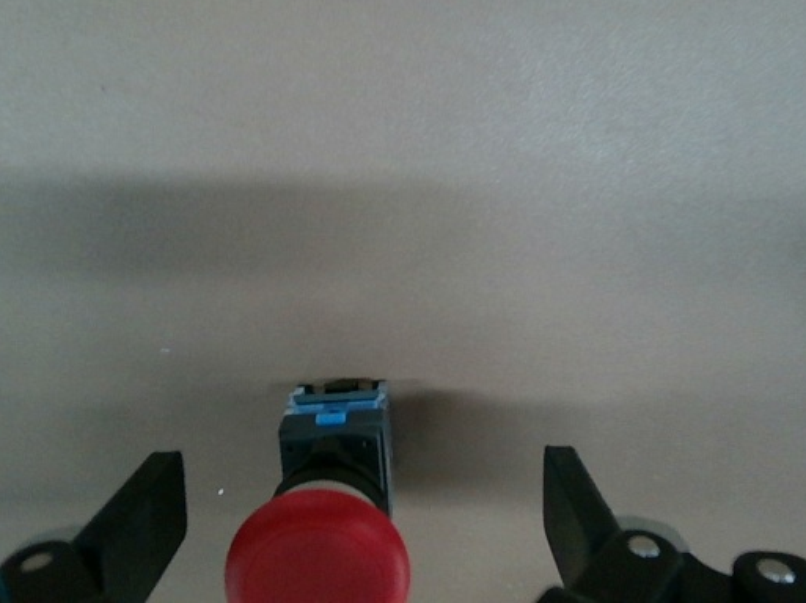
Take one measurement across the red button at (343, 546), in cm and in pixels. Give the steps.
Real span: about 3.7 cm
Edge pixels: (231, 546), (404, 546)
Span in pixels = 404 - 231 = 173 px
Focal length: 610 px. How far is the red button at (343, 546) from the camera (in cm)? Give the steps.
Depth = focal length * real span / span in pixels = 610 * 3.7 / 173 = 13.0 cm
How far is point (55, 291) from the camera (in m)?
0.195
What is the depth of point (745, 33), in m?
0.191
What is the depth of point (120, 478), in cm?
20.4
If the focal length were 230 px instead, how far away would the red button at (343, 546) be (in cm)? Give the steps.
Depth = focal length * real span / span in pixels = 230 * 3.7 / 173 = 4.9 cm
